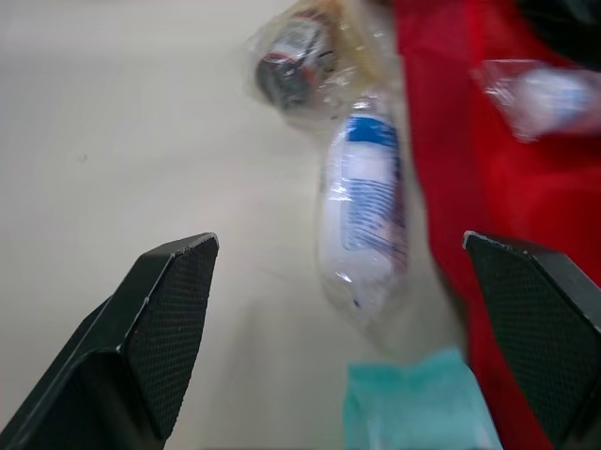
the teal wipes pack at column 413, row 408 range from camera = 106 mm
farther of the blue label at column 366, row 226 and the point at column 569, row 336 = the blue label at column 366, row 226
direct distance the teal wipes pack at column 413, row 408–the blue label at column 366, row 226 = 63 mm
